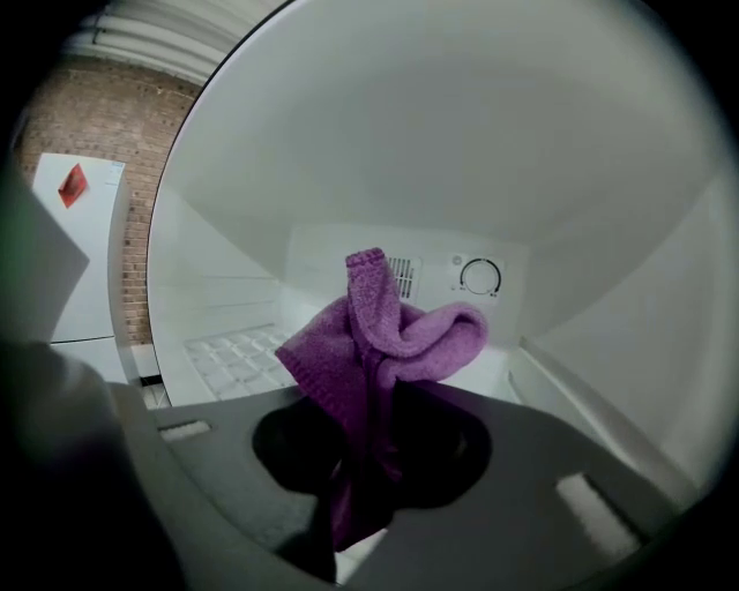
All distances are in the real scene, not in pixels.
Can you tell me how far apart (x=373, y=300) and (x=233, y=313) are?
0.769ft

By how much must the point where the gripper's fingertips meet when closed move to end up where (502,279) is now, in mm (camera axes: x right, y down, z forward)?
(133, -64, 41)

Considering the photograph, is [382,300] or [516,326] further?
[516,326]

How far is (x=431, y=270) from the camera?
177mm

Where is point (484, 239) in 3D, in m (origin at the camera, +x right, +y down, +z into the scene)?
(0.109, -0.052, 0.152)

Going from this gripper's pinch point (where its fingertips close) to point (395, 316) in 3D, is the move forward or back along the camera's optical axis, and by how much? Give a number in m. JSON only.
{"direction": "back", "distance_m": 0.026}

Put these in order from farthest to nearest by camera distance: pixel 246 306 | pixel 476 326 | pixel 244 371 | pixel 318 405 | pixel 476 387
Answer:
pixel 246 306
pixel 476 387
pixel 244 371
pixel 476 326
pixel 318 405

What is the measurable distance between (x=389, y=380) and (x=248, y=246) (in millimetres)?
245

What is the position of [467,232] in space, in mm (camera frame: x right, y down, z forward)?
(92, -59, 157)

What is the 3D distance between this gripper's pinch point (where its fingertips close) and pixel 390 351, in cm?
3.9

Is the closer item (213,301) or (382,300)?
(382,300)

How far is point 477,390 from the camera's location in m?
0.16

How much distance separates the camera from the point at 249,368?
0.14 meters

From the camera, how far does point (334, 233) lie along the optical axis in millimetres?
223

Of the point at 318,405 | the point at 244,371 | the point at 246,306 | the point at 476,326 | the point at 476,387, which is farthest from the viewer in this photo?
the point at 246,306

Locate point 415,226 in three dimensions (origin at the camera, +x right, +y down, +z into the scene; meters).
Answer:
(0.043, -0.069, 0.177)

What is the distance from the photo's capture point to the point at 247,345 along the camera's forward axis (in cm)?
17.9

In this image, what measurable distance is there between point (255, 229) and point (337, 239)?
120mm

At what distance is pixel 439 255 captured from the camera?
173 millimetres

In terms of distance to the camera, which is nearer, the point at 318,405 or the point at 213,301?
the point at 318,405

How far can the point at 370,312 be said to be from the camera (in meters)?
0.08

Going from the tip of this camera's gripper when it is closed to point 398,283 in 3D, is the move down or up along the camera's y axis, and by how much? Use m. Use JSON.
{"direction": "up", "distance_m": 0.062}

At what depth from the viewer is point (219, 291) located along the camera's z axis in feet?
0.59

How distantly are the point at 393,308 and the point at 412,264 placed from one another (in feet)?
0.38

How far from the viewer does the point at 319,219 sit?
22.1 centimetres

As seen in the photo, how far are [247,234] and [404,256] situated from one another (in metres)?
0.21

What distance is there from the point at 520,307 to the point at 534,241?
0.219ft
